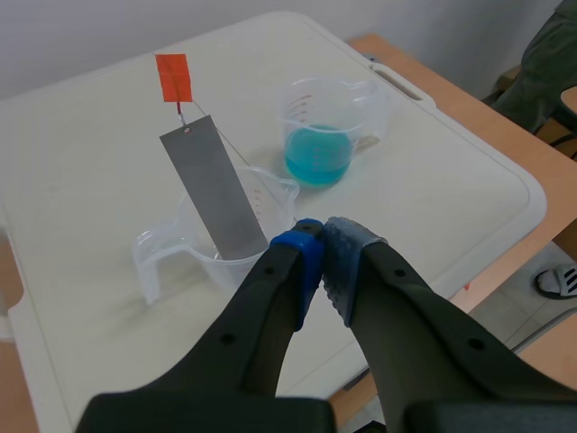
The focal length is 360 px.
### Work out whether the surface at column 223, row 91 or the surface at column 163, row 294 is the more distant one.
The more distant is the surface at column 223, row 91.

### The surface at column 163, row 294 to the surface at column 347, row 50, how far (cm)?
Just about 46.0 cm.

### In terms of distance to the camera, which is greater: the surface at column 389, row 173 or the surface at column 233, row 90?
The surface at column 233, row 90 lies farther out.

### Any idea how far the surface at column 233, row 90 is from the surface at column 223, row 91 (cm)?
The distance is about 1.5 cm.

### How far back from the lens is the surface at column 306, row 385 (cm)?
It's roughly 28.7 cm from the lens.

